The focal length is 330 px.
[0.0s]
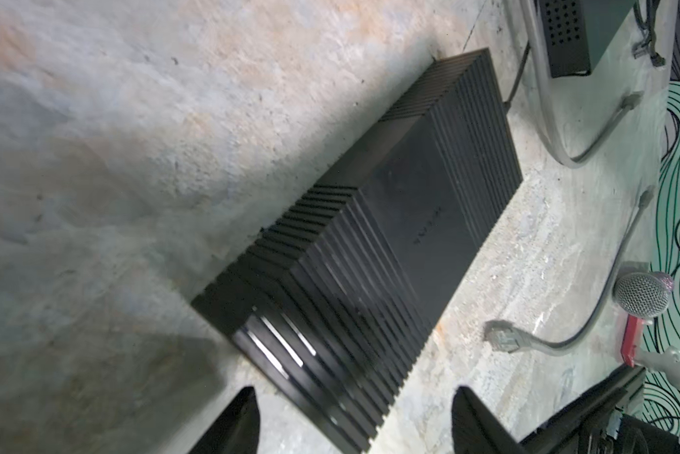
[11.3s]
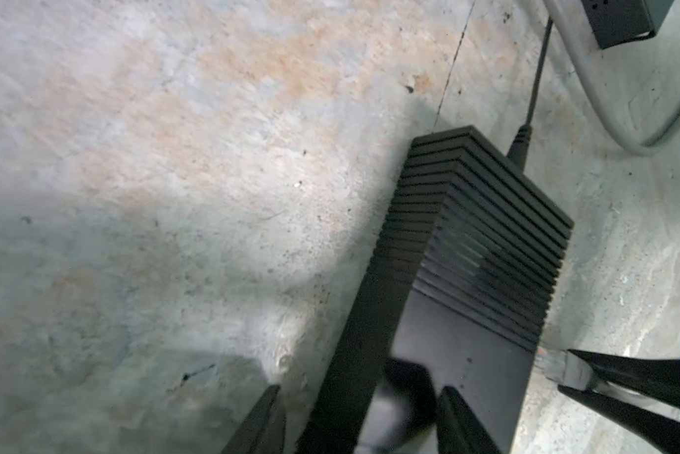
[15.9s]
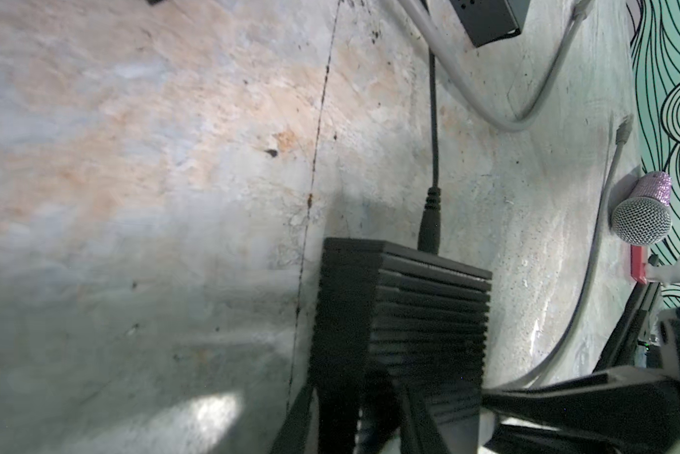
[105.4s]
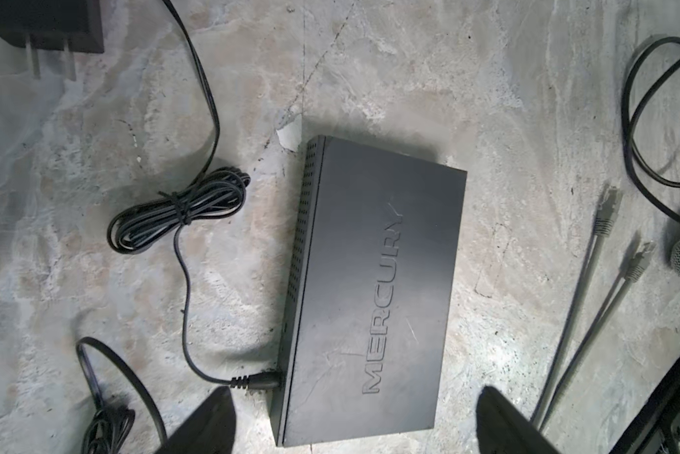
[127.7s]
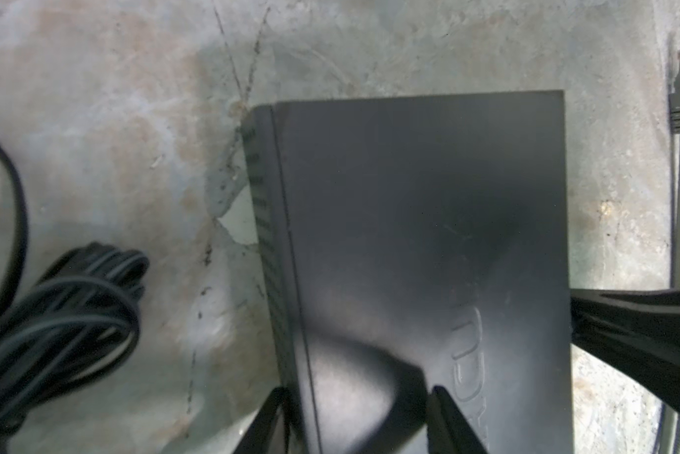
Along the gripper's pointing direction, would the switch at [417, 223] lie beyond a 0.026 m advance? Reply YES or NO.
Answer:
NO
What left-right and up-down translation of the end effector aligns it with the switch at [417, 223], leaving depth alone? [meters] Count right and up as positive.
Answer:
(0.017, 0.046)
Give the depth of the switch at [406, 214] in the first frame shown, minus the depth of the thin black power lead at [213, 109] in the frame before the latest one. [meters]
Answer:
-0.068
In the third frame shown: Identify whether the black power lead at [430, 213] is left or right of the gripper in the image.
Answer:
right
